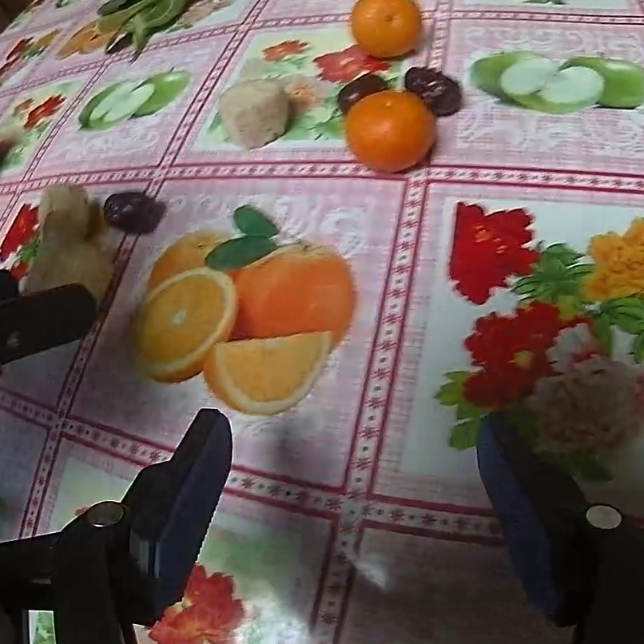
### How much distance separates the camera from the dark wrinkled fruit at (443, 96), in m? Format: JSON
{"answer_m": 0.187}

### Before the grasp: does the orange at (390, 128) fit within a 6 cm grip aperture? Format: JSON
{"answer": true}

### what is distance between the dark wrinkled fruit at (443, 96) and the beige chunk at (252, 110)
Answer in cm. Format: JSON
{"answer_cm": 7.9}

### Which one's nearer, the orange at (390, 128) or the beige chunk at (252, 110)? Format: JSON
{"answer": "orange"}

